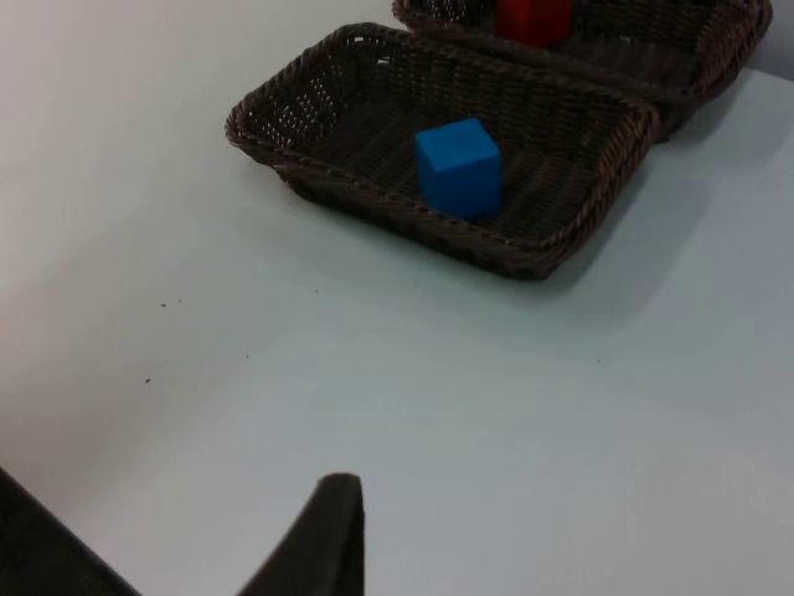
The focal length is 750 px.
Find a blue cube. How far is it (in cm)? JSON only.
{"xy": [459, 158], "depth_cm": 53.2}
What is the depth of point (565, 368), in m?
0.486
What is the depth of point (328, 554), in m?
0.087
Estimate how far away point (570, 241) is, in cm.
48.0
